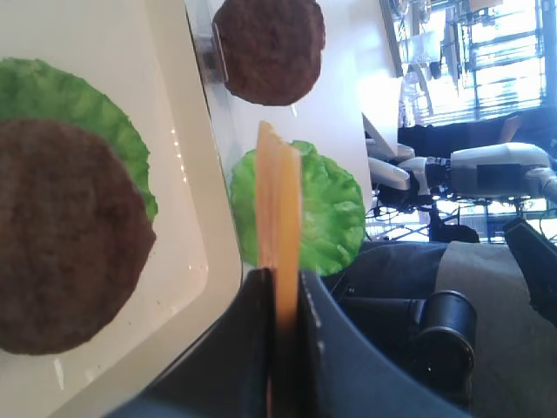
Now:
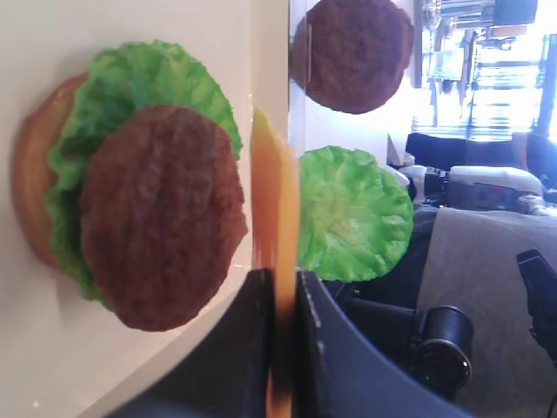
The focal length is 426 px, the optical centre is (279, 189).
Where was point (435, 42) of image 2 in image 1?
[412, 28]
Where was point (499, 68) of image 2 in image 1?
[496, 44]
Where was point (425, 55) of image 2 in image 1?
[400, 43]
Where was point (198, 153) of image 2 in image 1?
[65, 163]
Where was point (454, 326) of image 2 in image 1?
[454, 312]
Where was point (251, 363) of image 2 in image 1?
on the gripper
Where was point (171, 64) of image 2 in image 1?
[37, 80]
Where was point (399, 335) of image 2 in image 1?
[396, 327]
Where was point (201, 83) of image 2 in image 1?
[83, 95]
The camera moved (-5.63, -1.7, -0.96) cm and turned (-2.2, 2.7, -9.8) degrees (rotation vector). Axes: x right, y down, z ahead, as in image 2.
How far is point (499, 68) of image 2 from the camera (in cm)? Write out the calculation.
Same point in image 1: (496, 44)
Lens distortion: small
With the camera's turn undone = (496, 44) rotated by (2.2, -2.7, 9.8) degrees = (496, 66)
Disparity in x = 496 - 499 = -3 px, too small to triangulate
Depth: about 451.9 cm
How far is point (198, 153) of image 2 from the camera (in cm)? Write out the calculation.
Same point in image 1: (65, 163)
Lens distortion: small
With the camera's turn undone = (65, 163) rotated by (2.2, -2.7, 9.8) degrees = (47, 107)
Disparity in x = 47 - 198 = -151 px
Pixels from centre = 47 - 279 = -232 px
Depth = (focal length * move right - pixels from centre * move ahead) / disparity = (426 * (-5.63) - (-232) * (-0.96)) / (-151) = (-2398.38 - 222.72) / (-151) = -2621.1 / (-151) = 17.4 cm
